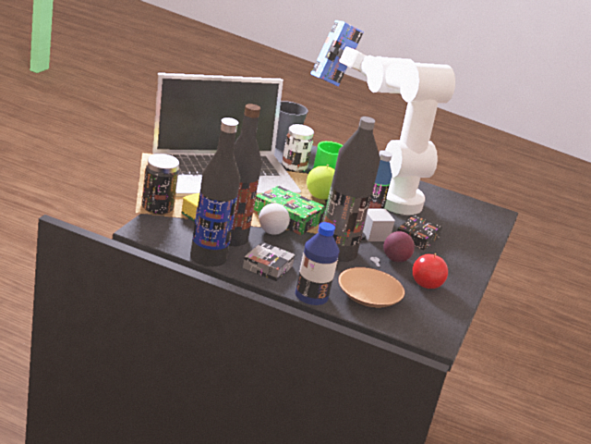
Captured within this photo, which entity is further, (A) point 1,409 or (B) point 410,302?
(A) point 1,409

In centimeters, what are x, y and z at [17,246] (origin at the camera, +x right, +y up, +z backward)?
(-89.3, -7.9, -299.9)

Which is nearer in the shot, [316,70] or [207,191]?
[207,191]

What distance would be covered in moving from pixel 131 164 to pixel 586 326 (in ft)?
5.930

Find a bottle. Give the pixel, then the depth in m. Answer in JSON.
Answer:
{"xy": [353, 189], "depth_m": 1.918}

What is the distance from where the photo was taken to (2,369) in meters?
2.459

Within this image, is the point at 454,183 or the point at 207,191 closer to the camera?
the point at 207,191

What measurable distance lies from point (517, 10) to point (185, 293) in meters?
3.425

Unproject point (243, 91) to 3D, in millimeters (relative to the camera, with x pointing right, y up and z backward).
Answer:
(-129, 323, -2310)

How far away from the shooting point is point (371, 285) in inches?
75.74

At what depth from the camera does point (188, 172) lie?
221.6 cm

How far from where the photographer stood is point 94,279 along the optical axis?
1660 mm

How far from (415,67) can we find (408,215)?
362 mm

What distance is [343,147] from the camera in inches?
75.52

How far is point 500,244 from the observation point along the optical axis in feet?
7.246

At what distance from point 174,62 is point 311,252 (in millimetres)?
3220

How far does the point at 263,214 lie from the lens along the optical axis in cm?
201.8

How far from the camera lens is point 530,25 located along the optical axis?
4.553 meters
